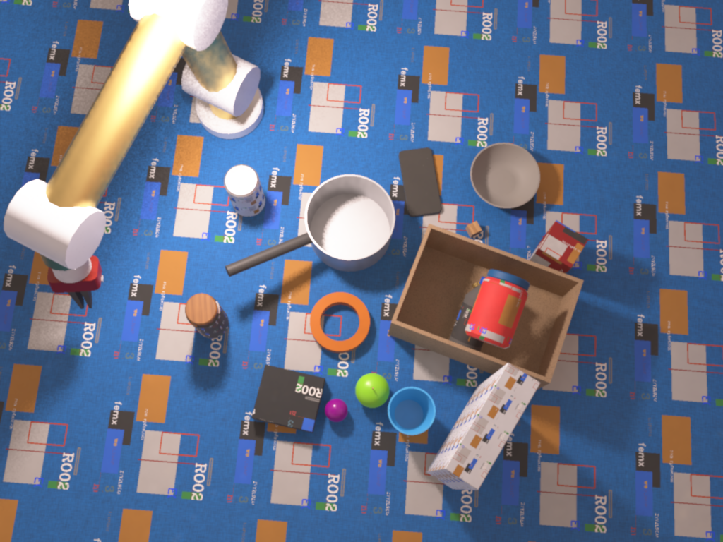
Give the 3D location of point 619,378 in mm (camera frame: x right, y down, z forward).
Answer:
(494, 206, 1563)

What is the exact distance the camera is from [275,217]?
1.637 metres

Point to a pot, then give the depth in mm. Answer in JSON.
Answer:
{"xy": [339, 226], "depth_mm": 1630}

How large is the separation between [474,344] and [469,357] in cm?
3.1

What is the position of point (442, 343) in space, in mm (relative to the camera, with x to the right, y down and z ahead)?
(145, 130, 1467)

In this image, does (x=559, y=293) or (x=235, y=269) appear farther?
(x=559, y=293)

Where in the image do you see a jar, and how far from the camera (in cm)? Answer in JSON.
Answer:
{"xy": [206, 315], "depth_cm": 144.6}

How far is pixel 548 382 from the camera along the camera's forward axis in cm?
144.0

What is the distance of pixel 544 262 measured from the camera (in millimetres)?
1552

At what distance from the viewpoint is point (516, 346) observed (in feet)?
5.162

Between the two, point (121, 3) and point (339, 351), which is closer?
point (339, 351)

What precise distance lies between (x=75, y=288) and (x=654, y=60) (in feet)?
4.124

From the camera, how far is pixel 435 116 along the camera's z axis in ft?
5.568

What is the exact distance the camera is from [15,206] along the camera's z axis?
49.03 inches

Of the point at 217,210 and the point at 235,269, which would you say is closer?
the point at 235,269

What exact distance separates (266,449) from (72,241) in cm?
53.7

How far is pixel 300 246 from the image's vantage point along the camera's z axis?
152.7cm

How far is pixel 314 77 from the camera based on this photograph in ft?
5.632

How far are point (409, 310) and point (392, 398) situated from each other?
19.8 cm
